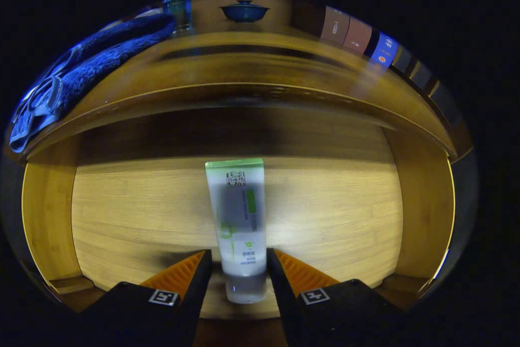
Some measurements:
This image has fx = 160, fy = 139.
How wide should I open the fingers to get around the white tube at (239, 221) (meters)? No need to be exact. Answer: 0.04 meters
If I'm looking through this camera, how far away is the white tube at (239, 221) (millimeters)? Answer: 118 millimeters
